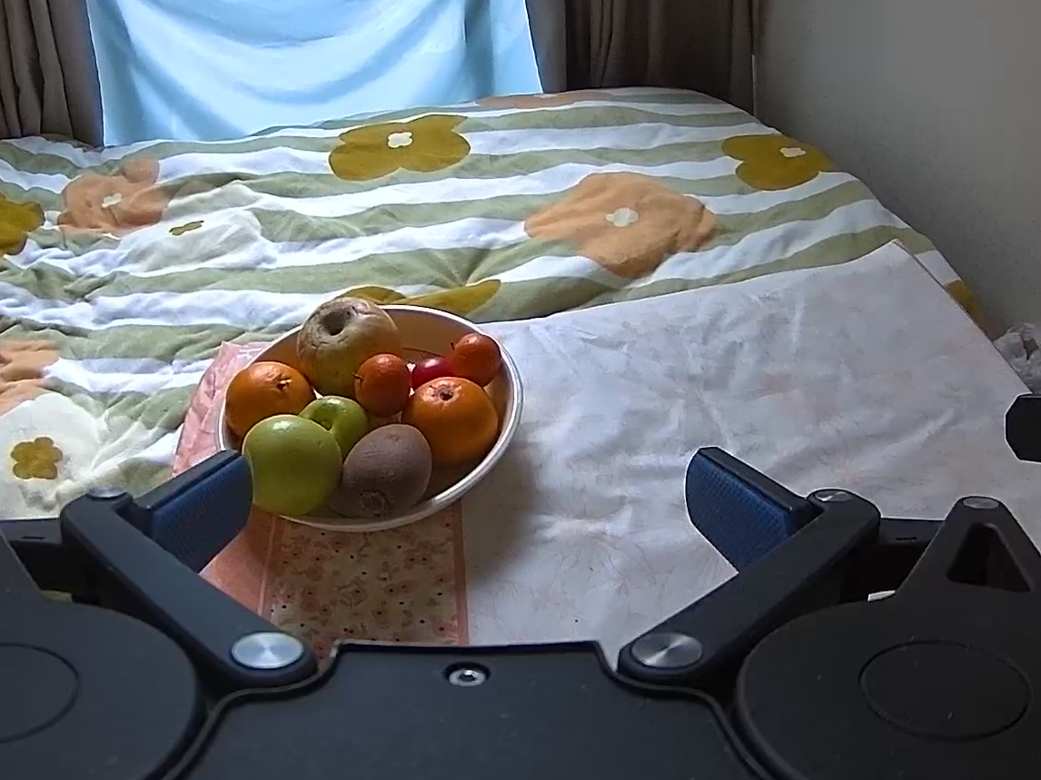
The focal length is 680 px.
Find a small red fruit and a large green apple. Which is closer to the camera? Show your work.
Small red fruit: at (433, 366), depth ≈ 45.6 cm
Large green apple: at (292, 456), depth ≈ 33.7 cm
Comparison: 33.7 < 45.6
Closer: large green apple
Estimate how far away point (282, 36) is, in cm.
154.9
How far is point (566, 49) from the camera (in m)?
1.601
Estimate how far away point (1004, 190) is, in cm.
82.9
